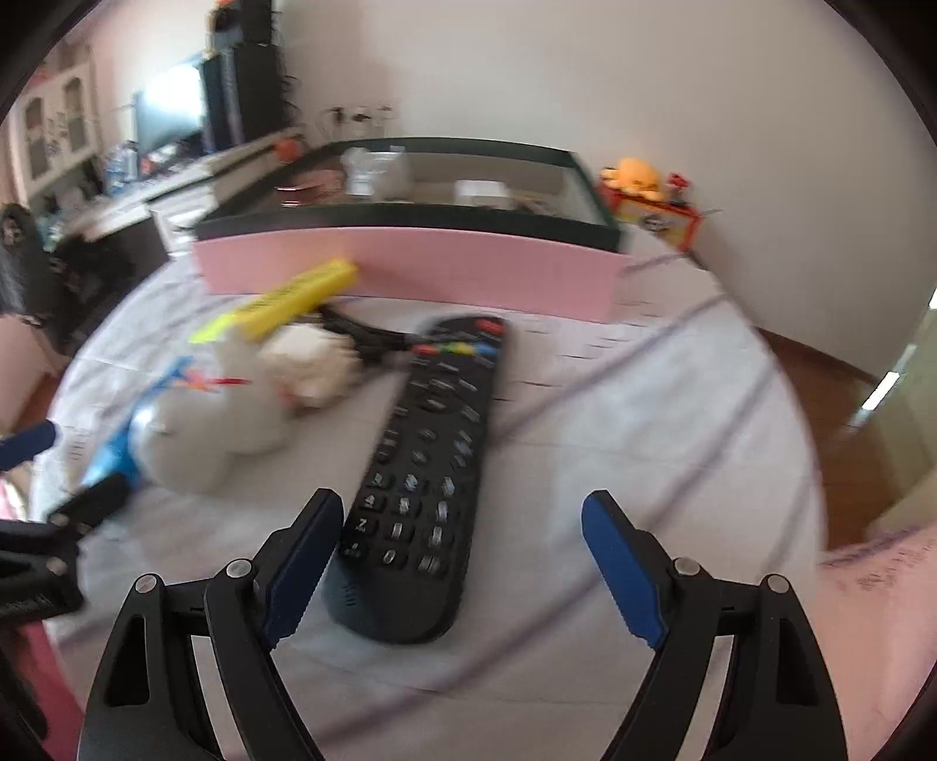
In this image, is the black remote narrower than 8 cm?
A) Yes B) No
A) Yes
Between the yellow highlighter and the black remote, what's closest to the camera?
A) the yellow highlighter B) the black remote
B) the black remote
